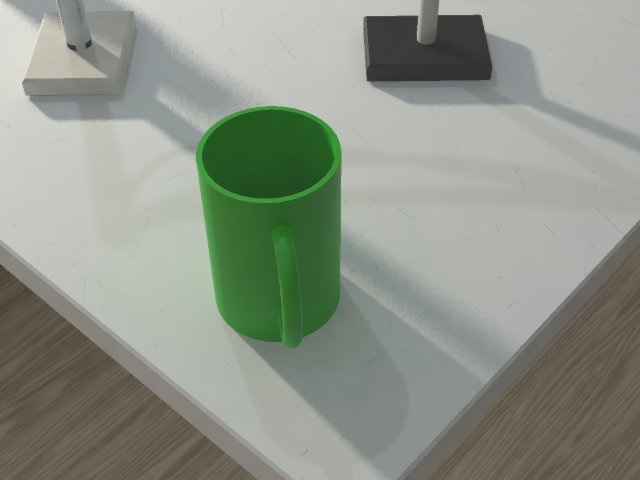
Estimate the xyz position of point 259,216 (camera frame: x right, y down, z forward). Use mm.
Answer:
(-29, -11, 465)

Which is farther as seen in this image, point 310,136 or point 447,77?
point 447,77

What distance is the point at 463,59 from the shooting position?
0.689 metres

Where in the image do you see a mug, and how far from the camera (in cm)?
(264,227), 47.0 cm

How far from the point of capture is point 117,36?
71.3cm

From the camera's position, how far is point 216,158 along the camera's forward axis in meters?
0.508

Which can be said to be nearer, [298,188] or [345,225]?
[298,188]

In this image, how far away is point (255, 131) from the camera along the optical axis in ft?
1.690

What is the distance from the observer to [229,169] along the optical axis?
1.716ft

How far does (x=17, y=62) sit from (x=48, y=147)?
0.342 feet

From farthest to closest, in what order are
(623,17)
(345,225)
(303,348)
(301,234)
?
(623,17), (345,225), (303,348), (301,234)

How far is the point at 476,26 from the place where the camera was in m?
0.717

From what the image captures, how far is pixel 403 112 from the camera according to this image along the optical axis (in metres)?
0.673

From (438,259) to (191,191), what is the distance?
0.541 ft

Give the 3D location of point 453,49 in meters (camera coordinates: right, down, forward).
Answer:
(0.096, -0.138, 0.697)

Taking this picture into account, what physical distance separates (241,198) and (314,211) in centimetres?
3.8

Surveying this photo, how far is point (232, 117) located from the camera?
0.502m

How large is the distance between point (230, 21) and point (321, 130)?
0.934ft
